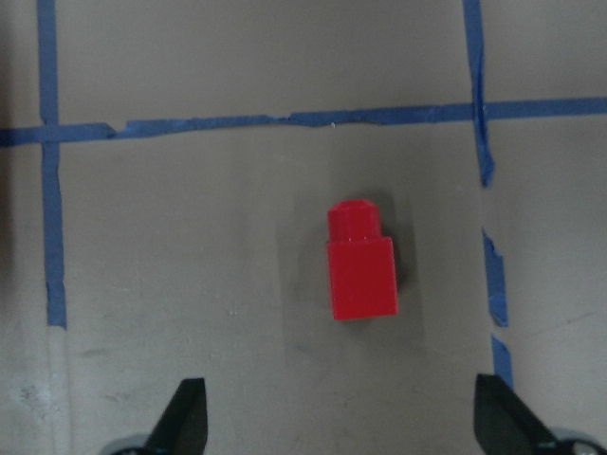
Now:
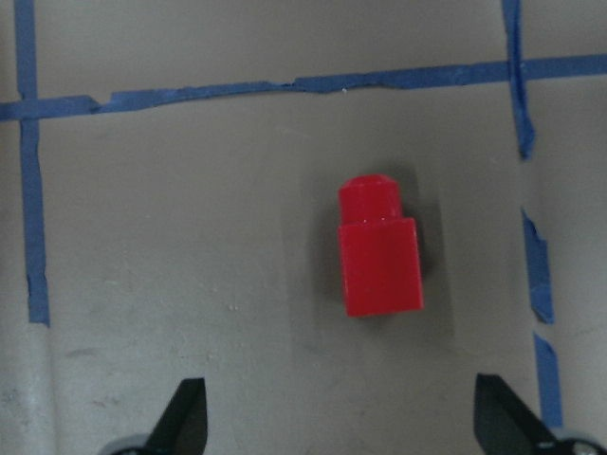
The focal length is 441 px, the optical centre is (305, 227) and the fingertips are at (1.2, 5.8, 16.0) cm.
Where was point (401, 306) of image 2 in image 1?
[380, 312]
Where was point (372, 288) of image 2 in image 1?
[355, 296]
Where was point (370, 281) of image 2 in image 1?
[354, 290]
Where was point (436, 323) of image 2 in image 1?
[409, 326]
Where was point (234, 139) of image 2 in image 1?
[236, 165]
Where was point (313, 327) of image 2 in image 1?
[303, 329]
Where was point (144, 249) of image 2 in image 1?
[154, 260]
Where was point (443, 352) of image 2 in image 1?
[414, 351]
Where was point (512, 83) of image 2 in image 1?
[476, 122]
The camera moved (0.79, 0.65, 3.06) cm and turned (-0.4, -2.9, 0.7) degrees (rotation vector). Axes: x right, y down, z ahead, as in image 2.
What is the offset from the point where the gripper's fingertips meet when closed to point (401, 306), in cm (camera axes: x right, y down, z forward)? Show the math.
Match in image 1: (380, 312)
Lens distortion: small
Corrected for the turn = (380, 312) rotated by (0.4, 2.9, -0.7) degrees = (404, 309)
Parallax in x = 404 − 401 = 3 px, too small to triangulate
Depth ≈ 17.5 cm
Right of the camera = (x − centre x) × depth / focal length = (401 − 305) × 17.5 / 441 = 3.8 cm
Down from the camera = (y − centre y) × depth / focal length = (306 − 227) × 17.5 / 441 = 3.1 cm
Offset = (right, down, depth) − fingertips = (3.8, 3.1, 17.5) − (1.2, 5.8, 16.0) = (2.6, -2.7, 1.5) cm
Between the fingers? no
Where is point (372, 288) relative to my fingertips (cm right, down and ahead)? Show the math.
Match in image 1: (355, 296)
Lens distortion: small
Corrected for the turn = (355, 296) rotated by (0.4, 2.9, -0.7) degrees = (379, 293)
Parallax in x = 379 − 372 = 7 px, too small to triangulate
Depth ≈ 17.5 cm
Right of the camera = (x − centre x) × depth / focal length = (372 − 305) × 17.5 / 441 = 2.7 cm
Down from the camera = (y − centre y) × depth / focal length = (288 − 227) × 17.5 / 441 = 2.4 cm
Offset = (right, down, depth) − fingertips = (2.7, 2.4, 17.5) − (1.2, 5.8, 16.0) = (1.5, -3.4, 1.5) cm
Between the fingers? no
